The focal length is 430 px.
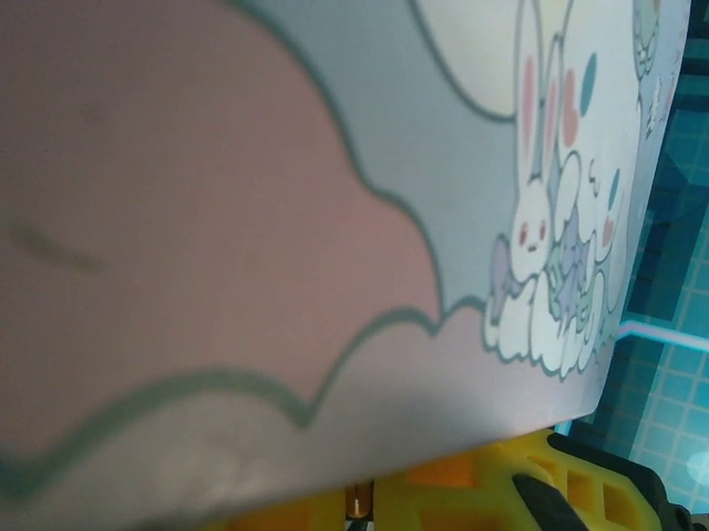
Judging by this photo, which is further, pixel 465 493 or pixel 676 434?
pixel 676 434

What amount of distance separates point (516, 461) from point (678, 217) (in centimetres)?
62.4

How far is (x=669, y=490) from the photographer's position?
552 millimetres

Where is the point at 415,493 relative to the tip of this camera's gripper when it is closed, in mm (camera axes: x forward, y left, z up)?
(-36, -7, 3)

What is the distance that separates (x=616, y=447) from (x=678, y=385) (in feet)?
0.37

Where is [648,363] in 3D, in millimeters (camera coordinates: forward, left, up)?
(557, -384, -129)

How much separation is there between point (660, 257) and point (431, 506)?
2.065ft

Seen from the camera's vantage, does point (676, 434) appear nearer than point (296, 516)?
No

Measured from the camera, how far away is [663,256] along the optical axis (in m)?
0.55

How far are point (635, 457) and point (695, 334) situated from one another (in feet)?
0.58

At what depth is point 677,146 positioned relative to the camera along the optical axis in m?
0.54

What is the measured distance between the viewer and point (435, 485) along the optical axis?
0.195 feet

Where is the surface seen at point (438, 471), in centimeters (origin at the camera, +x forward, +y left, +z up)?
(6.4, -1.3, -3.1)

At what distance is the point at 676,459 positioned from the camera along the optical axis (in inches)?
21.53

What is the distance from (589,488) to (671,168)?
57.0 cm

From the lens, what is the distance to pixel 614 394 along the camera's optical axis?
573mm

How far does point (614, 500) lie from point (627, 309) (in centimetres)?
52.5

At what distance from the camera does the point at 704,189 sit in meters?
0.53

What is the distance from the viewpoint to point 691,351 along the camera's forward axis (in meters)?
0.54

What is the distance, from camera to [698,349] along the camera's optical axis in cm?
53.5

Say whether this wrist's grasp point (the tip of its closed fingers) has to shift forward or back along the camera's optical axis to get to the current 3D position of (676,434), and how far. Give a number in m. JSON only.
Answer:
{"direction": "forward", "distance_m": 0.453}

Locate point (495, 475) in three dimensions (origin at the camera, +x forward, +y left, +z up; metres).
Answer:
(0.062, -0.020, -0.030)

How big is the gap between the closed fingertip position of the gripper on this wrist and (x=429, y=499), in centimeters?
3.7

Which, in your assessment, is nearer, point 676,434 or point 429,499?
point 429,499
